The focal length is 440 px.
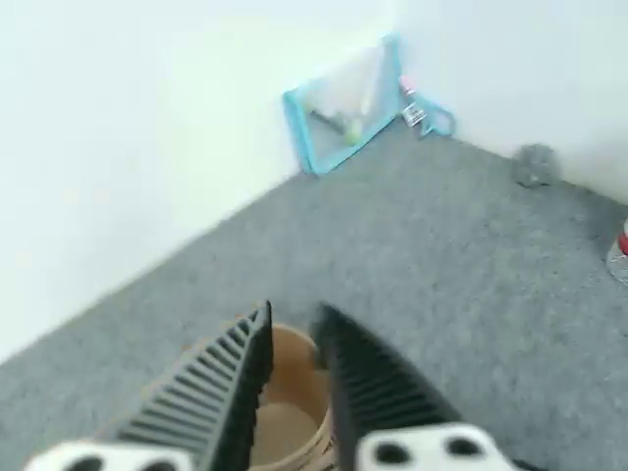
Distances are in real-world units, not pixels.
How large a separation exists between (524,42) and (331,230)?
30.1cm

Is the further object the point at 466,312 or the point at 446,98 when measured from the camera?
the point at 446,98

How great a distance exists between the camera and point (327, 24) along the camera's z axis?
52.0 cm

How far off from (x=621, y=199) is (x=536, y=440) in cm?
32.2

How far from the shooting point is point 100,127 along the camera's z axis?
403mm

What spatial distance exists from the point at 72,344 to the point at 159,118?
238mm

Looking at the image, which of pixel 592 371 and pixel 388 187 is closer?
pixel 592 371

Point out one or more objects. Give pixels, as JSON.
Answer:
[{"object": "blurred paper cup", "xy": [287, 413]}]

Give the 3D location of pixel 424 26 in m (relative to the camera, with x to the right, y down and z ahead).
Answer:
(0.145, -0.275, 0.577)

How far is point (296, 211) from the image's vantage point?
53.2 centimetres

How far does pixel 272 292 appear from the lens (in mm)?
461

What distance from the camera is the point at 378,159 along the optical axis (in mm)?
580

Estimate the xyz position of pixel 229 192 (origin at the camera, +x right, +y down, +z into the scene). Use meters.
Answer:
(-0.103, -0.056, 0.547)

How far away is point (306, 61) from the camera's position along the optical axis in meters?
0.526

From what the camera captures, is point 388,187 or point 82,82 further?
point 388,187

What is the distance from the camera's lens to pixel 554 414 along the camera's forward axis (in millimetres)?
363

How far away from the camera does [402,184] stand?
54.6cm

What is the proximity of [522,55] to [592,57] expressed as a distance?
74 millimetres
